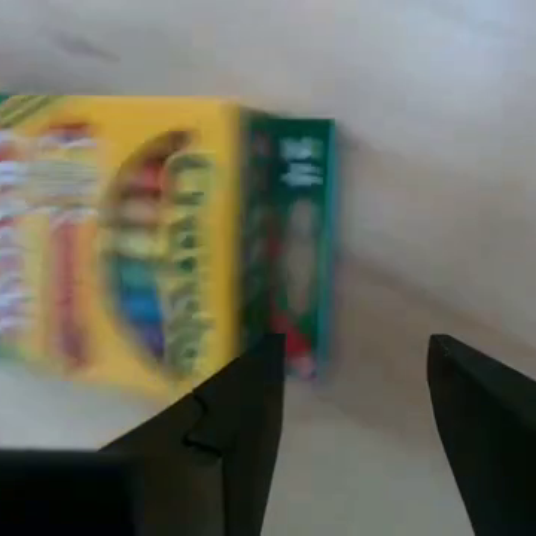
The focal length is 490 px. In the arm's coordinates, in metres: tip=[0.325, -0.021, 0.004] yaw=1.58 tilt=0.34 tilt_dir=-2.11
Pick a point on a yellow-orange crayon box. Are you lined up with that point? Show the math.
Yellow-orange crayon box: pixel (84, 200)
Where the gripper would land: (372, 329)
Offset right in the picture ~ -0.057 m
Offset up in the picture ~ 0.034 m
Picture right, in the arm's axes = (cos(yaw), sin(yaw)) = (cos(1.58), sin(1.58)) = (-0.009, 1.000)
Picture up, in the arm's axes = (-sin(yaw), cos(yaw)) = (-1.000, -0.009)
Move = offset right * picture right + offset up * picture up = -0.057 * (-0.009, 1.000) + 0.034 * (-1.000, -0.009) = (-0.033, -0.057) m
Target = tip + move = (0.325, -0.021) + (-0.033, -0.057) = (0.292, -0.078) m
Length of the move = sqrt((-0.033)**2 + (-0.057)**2) = 0.066 m
Lined up (within 0.02 m)? 0.066 >= 0.02, so no
